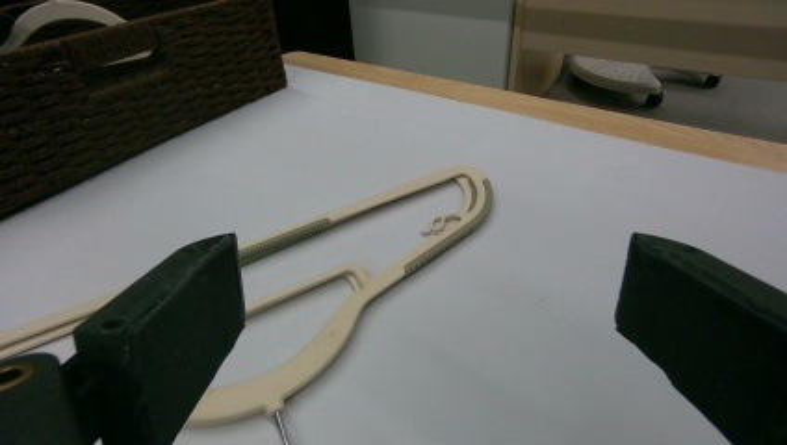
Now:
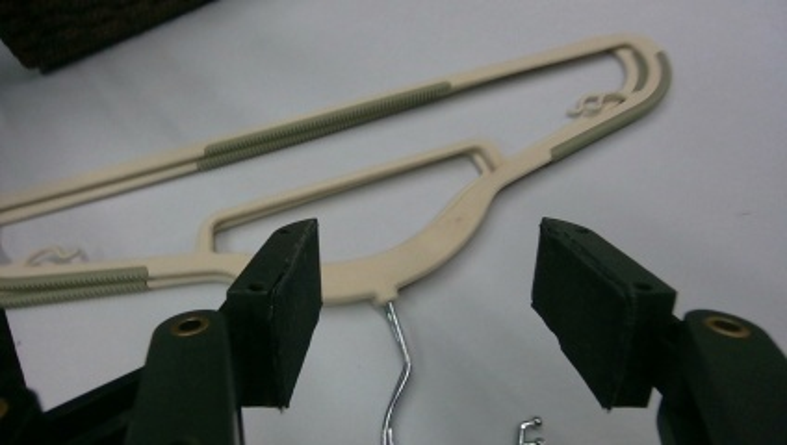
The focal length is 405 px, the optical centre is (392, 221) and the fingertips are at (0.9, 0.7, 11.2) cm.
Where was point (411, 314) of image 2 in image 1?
[296, 420]
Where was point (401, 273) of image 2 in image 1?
[287, 384]
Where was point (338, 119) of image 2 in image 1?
[239, 257]
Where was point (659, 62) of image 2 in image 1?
[484, 187]
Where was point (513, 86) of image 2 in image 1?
[380, 214]
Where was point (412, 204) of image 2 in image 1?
[299, 324]
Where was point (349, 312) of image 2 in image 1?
[246, 425]
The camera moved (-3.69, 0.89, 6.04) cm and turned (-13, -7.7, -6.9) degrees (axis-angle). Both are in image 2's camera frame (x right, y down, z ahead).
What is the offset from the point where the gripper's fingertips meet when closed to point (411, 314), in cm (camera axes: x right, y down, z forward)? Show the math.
Same point in image 1: (296, 420)
Lens distortion: small
Without the rotation = (296, 420) rotated by (13, 7.7, 6.9) degrees = (342, 304)
Parallax in x = 342 − 411 = -69 px
Pixels from centre = 342 − 392 = -50 px
Depth = (focal length × move right − pixels from centre × move ahead) / parallax = (405 × (-3.69) − (-50) × 6.04) / (-69) = (-1494.45 − (-302)) / (-69) = -1192.45 / (-69) = 17.3 cm
Right of the camera = (x − centre x) × depth / focal length = (411 − 392) × 17.3 / 405 = 0.8 cm
Down from the camera = (y − centre y) × depth / focal length = (314 − 221) × 17.3 / 405 = 4.0 cm
Offset = (right, down, depth) − fingertips = (0.8, 4.0, 17.3) − (0.9, 0.7, 11.2) = (-0.1, 3.3, 6.1) cm
Is that point where the fingertips would close? no
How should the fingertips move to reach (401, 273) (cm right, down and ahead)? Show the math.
Same point in image 1: (287, 384)
Lens distortion: small
Without the rotation = (287, 384) rotated by (13, 7.7, 6.9) degrees = (336, 273)
Parallax in x = 336 − 401 = -65 px
Pixels from centre = 336 − 392 = -56 px
Depth = (focal length × move right − pixels from centre × move ahead) / parallax = (405 × (-3.69) − (-56) × 6.04) / (-65) = (-1494.45 − (-338.24)) / (-65) = -1156.21 / (-65) = 17.8 cm
Right of the camera = (x − centre x) × depth / focal length = (401 − 392) × 17.8 / 405 = 0.4 cm
Down from the camera = (y − centre y) × depth / focal length = (273 − 221) × 17.8 / 405 = 2.3 cm
Offset = (right, down, depth) − fingertips = (0.4, 2.3, 17.8) − (0.9, 0.7, 11.2) = (-0.5, 1.6, 6.6) cm
Is that point where the fingertips would close? no
